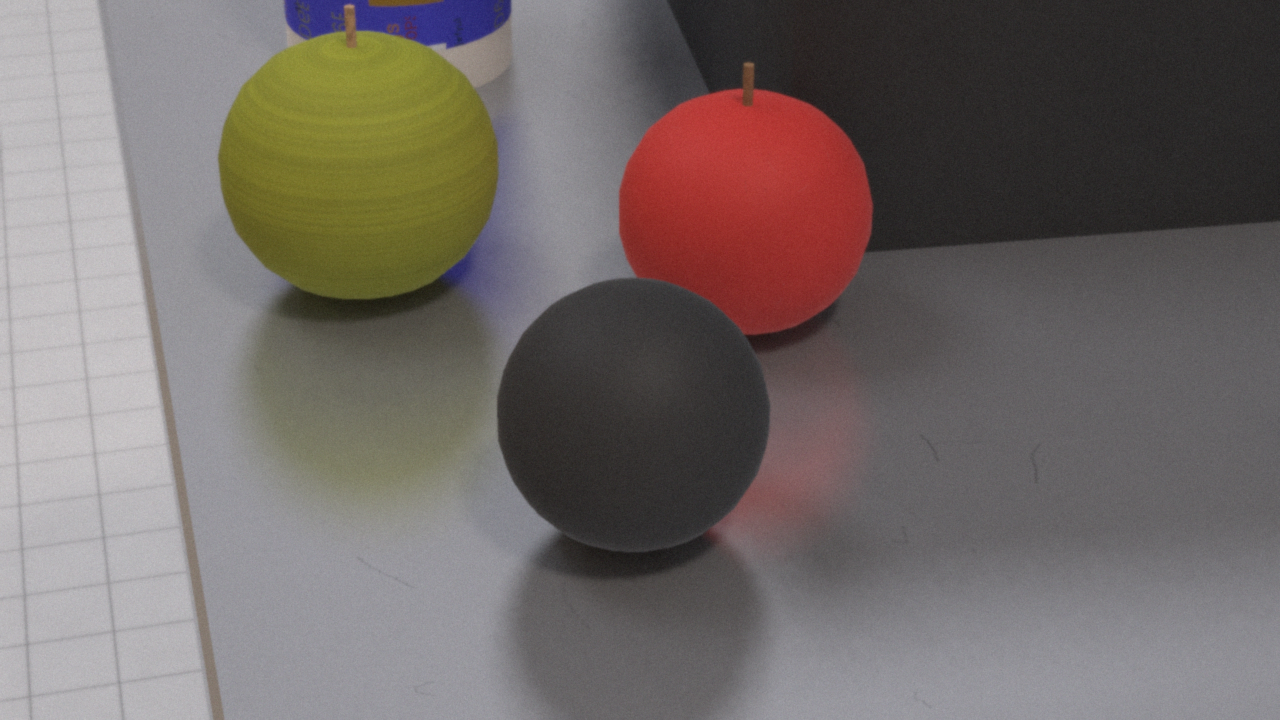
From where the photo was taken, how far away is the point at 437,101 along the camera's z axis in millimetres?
550

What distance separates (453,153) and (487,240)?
2.39 inches

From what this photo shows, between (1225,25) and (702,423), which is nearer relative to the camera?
(702,423)

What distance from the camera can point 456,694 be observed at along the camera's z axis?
444mm

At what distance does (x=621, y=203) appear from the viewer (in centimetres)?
55.1

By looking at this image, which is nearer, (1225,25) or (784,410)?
(784,410)

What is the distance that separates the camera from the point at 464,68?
0.685 metres

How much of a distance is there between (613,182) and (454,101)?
9.2 centimetres

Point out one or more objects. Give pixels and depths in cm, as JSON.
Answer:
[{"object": "ball", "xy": [633, 415], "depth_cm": 44.9}]

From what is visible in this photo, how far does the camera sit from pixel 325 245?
0.545 metres

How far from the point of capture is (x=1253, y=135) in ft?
1.975

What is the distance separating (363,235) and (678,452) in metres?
0.127

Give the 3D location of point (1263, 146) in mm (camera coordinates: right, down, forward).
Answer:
(163, -56, 604)

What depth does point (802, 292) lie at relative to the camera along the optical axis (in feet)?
1.769

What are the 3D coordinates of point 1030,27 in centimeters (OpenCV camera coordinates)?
(9.8, -8.3, 57.6)

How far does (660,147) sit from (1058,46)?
111 millimetres

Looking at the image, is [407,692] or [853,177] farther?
[853,177]

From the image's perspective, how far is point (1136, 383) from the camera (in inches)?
21.42
